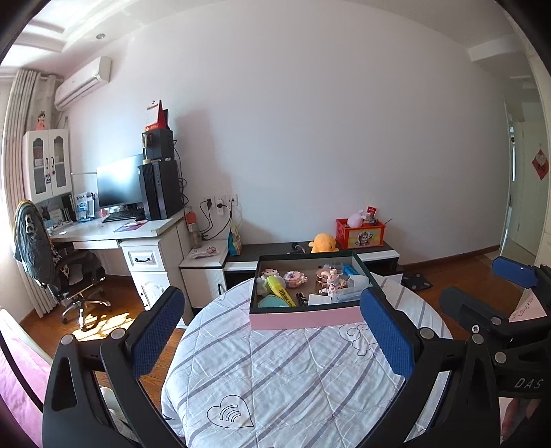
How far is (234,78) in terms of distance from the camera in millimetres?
1280

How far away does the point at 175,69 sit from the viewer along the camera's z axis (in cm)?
123.0

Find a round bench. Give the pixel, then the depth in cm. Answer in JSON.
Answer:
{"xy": [276, 379], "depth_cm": 28.0}

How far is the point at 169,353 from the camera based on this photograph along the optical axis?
3.450ft

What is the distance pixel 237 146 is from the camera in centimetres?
143.4

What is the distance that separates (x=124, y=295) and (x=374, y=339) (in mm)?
2074

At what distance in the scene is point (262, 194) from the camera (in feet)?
5.035

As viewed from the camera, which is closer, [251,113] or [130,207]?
[251,113]

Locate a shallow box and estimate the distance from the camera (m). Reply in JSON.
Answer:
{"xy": [307, 319], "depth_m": 0.388}

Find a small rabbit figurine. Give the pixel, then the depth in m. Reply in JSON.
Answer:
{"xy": [332, 281], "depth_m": 0.439}

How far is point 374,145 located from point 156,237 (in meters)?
1.642

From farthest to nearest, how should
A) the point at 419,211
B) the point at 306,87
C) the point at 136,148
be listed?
1. the point at 419,211
2. the point at 136,148
3. the point at 306,87

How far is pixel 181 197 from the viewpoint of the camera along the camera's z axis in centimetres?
147.4

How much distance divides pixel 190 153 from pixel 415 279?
2.166 metres

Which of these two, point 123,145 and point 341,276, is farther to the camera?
point 123,145

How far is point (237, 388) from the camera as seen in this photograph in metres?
0.262

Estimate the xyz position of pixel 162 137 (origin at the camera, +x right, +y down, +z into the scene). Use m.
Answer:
(-0.704, -0.580, 1.162)

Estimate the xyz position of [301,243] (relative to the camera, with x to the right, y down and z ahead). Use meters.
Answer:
(0.227, 0.127, 1.565)

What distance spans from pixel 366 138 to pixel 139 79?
1.968 metres

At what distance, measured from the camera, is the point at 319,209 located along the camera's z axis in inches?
61.72
